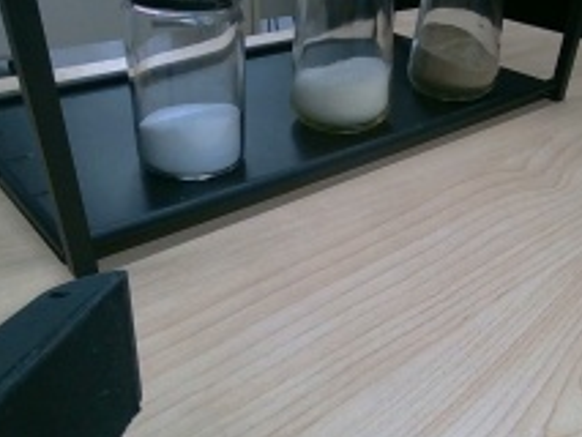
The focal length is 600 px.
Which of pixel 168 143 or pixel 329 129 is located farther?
pixel 329 129

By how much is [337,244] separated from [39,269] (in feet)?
0.45

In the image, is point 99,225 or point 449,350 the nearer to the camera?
point 449,350

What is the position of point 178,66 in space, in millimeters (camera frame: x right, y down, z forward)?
(-54, -73, 301)

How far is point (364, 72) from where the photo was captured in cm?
37.3

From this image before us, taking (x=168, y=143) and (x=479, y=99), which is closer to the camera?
(x=168, y=143)

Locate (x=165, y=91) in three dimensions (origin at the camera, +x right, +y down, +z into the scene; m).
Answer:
(-0.062, -0.063, 0.308)

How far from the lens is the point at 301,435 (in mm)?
195

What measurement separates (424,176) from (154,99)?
0.534ft

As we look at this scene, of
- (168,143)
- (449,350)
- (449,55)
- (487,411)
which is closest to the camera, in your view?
(487,411)

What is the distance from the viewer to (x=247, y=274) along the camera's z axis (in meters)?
0.28

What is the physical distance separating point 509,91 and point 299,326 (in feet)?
1.04

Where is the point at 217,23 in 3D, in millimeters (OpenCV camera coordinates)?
(-35, -93, 296)

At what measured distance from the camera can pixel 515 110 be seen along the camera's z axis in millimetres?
462

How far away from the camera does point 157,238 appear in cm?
29.8

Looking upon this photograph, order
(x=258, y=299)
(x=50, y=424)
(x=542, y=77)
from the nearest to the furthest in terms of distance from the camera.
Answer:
(x=50, y=424), (x=258, y=299), (x=542, y=77)

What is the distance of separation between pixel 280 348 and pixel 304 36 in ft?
0.72

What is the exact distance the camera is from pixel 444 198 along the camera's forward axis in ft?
1.11

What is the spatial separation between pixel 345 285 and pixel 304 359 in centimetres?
5.0

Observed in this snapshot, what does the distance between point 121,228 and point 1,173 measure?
9.2 centimetres

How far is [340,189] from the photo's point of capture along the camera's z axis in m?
0.34

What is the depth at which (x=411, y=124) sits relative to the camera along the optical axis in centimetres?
40.7

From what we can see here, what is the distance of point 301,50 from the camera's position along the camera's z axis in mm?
382
